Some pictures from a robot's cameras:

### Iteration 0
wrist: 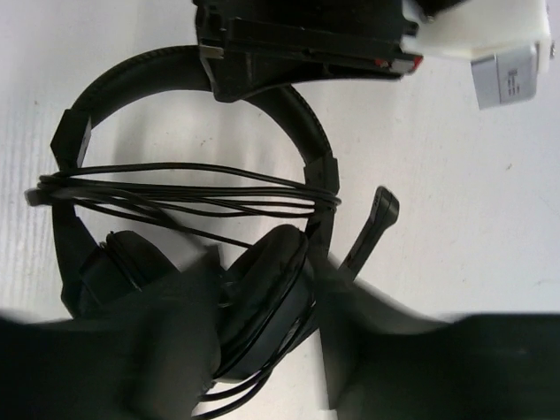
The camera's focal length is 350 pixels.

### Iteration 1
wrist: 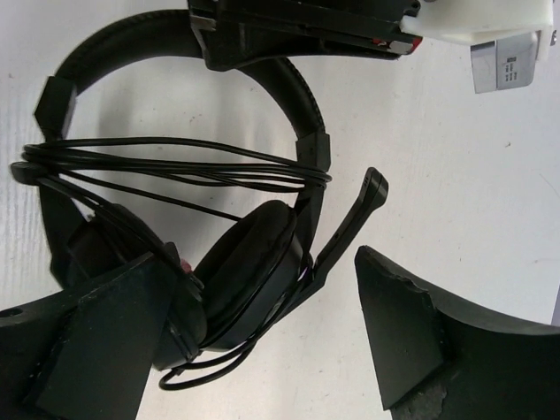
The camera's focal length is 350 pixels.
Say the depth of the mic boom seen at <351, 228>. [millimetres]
184 mm
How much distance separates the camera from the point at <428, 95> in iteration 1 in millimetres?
362 mm
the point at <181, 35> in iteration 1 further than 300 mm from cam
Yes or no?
no
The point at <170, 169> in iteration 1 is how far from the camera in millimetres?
170 mm
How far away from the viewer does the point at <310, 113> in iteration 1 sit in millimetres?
220 mm
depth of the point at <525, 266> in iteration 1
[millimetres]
459 mm
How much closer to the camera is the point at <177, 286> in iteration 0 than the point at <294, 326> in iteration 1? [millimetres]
237 mm
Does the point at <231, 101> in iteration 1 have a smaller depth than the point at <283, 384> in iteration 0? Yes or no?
yes
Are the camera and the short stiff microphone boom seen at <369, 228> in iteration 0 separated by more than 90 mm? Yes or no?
yes
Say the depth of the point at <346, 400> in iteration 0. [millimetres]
72 mm
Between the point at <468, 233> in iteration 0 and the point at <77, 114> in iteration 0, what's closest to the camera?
the point at <77, 114> in iteration 0
